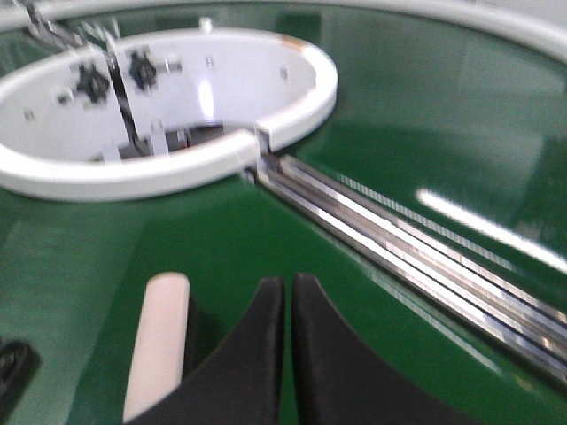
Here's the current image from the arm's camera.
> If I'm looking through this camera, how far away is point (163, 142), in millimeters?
1096 mm
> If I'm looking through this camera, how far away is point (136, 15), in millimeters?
1351 mm
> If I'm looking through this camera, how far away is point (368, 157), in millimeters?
648 mm
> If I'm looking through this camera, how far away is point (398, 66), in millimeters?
938 mm
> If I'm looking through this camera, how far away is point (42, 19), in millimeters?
1306 mm
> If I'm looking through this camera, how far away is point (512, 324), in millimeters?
408 mm
